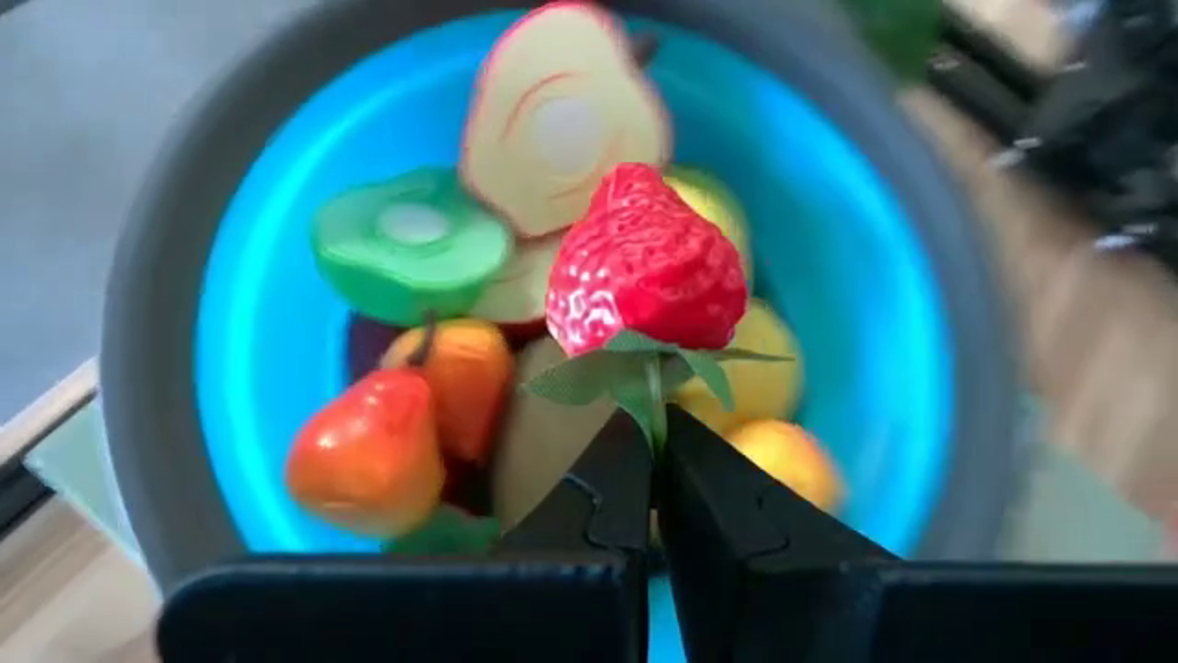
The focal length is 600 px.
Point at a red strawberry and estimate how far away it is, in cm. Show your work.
Location: (648, 275)
Edge pixels: (554, 261), (736, 254)
Apparent span = √((736 − 554)² + (261 − 254)²) = 182 px
True span ≈ 3.2 cm
Distance = focal length × true span / apparent span = 600 × 3.2 / 182 = 10.5 cm
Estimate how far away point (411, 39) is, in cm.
14.9
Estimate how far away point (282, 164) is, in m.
0.14
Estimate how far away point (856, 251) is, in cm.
17.3
